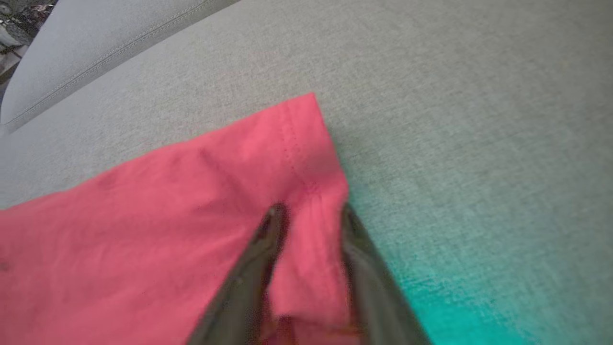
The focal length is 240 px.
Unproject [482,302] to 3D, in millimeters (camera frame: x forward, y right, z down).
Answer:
(76, 58, 36)

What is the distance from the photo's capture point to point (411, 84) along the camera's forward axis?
11.7cm

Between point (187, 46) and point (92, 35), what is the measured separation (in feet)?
1.130

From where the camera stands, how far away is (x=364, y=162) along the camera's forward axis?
4.15 inches

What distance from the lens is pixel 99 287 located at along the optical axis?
0.097 meters

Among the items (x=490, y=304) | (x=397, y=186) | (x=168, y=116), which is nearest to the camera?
(x=490, y=304)

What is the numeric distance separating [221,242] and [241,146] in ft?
0.133

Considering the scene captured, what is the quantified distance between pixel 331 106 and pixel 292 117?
33 millimetres

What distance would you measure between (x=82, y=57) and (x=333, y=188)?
0.530 meters

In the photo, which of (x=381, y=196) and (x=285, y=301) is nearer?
(x=285, y=301)

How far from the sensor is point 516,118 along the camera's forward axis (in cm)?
9.7

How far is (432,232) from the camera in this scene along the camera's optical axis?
88 mm

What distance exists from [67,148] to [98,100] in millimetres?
56

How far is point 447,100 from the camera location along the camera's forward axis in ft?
0.356

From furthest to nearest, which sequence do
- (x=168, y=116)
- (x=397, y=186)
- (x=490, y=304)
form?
(x=168, y=116), (x=397, y=186), (x=490, y=304)

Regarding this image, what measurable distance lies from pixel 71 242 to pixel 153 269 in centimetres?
4.7

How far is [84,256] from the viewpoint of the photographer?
10.1 cm

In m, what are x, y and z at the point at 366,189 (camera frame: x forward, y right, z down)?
(0.100, 0.025, -0.001)

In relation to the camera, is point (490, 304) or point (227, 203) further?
point (227, 203)

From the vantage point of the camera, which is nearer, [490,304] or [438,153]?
[490,304]

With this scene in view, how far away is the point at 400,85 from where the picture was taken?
0.390 ft

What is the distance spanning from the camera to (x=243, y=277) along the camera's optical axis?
7.5cm

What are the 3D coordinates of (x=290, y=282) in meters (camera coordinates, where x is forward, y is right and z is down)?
(0.079, -0.005, 0.030)
